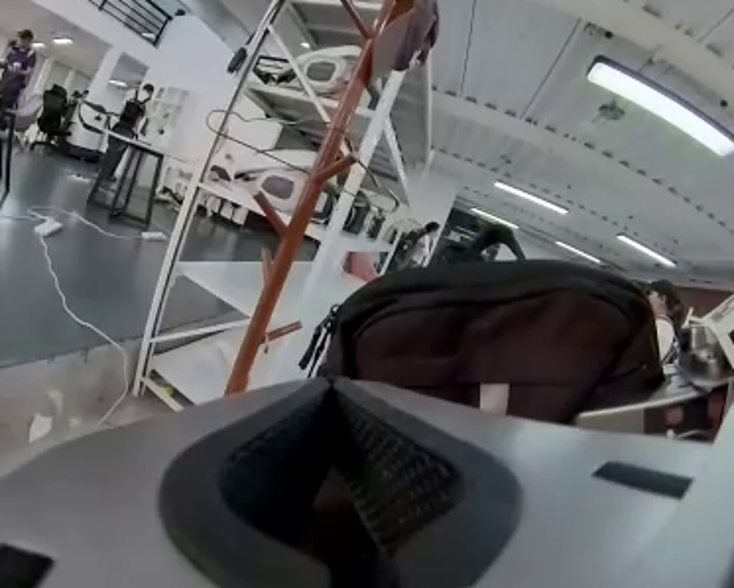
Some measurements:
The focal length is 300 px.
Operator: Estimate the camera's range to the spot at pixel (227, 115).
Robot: 882mm
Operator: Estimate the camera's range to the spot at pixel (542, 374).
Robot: 219mm
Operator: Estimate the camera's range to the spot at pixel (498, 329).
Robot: 242mm
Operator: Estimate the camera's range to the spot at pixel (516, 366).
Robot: 231mm
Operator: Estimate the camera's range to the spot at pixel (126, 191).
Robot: 2407mm
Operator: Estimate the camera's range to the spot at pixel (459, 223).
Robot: 5373mm
